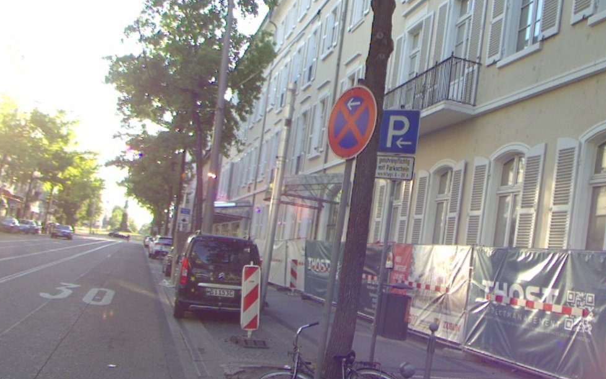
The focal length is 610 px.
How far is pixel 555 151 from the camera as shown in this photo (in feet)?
33.8

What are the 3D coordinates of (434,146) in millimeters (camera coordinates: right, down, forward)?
(3213, -991, 14846)

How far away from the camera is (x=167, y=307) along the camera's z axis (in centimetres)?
1545

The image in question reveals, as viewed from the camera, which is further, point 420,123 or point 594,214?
point 594,214

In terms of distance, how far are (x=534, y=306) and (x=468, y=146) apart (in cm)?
491

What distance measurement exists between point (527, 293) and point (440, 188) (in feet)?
18.7

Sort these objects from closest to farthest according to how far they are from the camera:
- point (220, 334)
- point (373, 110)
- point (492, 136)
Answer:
point (373, 110) < point (220, 334) < point (492, 136)

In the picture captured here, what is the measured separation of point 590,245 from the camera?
30.9 ft

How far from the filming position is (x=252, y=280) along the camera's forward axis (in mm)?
10246

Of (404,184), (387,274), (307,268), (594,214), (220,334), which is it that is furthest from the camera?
(307,268)

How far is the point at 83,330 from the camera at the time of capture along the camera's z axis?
32.5 feet

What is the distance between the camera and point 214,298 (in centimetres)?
1255

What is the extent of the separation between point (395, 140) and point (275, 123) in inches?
1071

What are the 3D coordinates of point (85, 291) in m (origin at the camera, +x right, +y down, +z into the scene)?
(-5.61, 2.58, 16.06)

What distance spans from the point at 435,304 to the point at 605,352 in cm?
442

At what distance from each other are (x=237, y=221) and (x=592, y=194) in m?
33.4

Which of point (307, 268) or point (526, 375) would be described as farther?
point (307, 268)

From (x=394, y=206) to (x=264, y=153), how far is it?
70.0 feet

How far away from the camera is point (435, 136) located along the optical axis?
14.9m

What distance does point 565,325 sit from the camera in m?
8.41

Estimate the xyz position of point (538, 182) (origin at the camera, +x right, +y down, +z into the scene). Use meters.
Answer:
(4.12, -0.11, 10.50)

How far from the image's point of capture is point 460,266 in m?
11.3

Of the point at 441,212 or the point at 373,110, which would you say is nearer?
the point at 373,110
